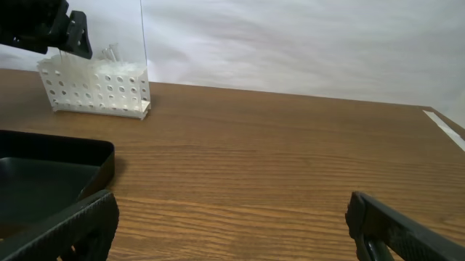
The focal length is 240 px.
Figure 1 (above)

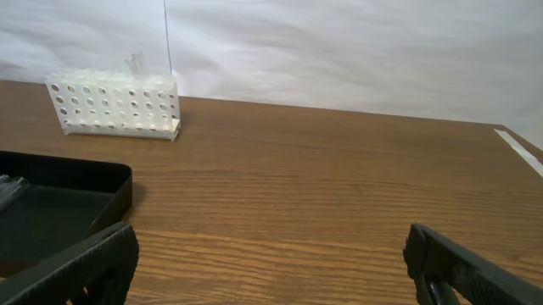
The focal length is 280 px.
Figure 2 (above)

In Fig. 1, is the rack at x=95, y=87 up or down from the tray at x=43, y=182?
Up.
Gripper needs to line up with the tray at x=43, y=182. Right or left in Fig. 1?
Left.
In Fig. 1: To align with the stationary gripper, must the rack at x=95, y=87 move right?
Yes.
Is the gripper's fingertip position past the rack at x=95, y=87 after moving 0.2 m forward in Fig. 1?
No.
